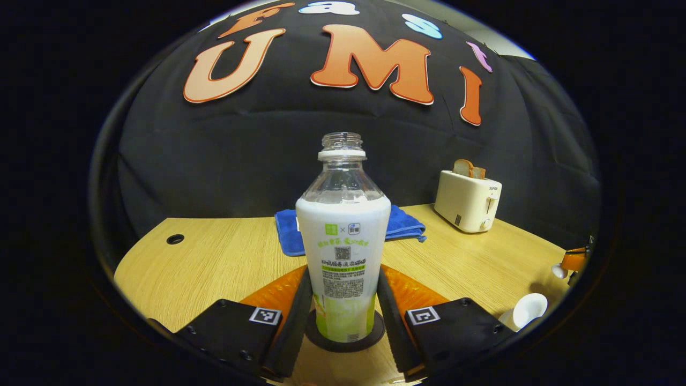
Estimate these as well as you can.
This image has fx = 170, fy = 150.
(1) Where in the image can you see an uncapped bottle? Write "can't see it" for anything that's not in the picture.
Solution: [343, 241]
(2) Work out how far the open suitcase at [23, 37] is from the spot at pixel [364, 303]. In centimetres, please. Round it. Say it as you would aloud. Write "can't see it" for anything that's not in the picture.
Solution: can't see it
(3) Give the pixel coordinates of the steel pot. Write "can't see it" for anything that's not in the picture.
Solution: can't see it
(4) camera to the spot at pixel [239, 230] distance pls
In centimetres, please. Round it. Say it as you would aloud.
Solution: thirty-eight centimetres
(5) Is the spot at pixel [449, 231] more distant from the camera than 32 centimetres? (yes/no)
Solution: yes
